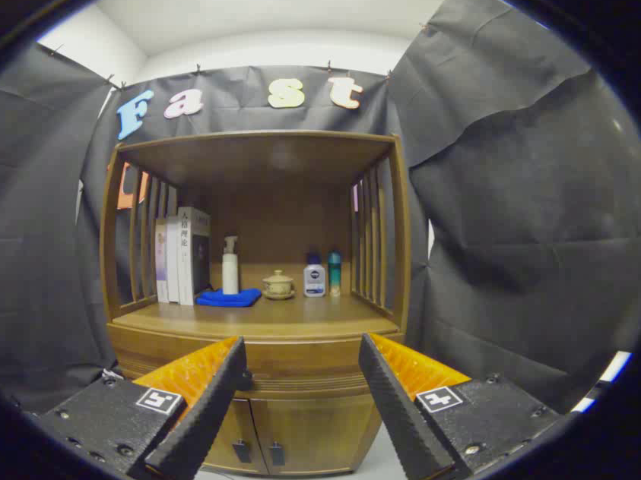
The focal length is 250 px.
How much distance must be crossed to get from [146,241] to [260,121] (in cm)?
89.0

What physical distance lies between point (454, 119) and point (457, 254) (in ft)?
1.962

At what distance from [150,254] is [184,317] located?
218mm

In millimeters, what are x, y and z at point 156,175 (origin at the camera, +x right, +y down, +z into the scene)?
(-406, -187, 490)

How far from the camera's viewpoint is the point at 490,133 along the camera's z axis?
56.5cm

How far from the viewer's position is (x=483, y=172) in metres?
0.637

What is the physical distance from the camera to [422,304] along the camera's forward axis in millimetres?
987

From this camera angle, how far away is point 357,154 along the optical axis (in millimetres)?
466

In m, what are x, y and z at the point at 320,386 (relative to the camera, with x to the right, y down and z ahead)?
(0.005, 0.281, 0.338)

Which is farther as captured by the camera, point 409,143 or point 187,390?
point 409,143

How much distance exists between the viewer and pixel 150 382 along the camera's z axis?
68mm

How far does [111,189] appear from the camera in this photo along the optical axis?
320 mm

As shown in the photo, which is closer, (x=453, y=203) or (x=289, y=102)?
(x=453, y=203)

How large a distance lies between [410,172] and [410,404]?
116.4cm

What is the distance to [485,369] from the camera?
552mm

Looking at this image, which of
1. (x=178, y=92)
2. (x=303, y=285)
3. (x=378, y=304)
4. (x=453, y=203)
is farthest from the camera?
(x=178, y=92)

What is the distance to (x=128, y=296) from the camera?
804 millimetres

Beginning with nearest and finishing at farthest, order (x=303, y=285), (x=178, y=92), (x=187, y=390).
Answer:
(x=187, y=390) < (x=303, y=285) < (x=178, y=92)

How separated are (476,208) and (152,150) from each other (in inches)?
35.99

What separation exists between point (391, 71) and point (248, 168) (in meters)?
1.231

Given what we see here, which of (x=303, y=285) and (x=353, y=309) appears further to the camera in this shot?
(x=303, y=285)

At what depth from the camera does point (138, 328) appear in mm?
311

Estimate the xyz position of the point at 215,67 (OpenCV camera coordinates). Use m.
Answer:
(-0.604, -1.207, 0.993)
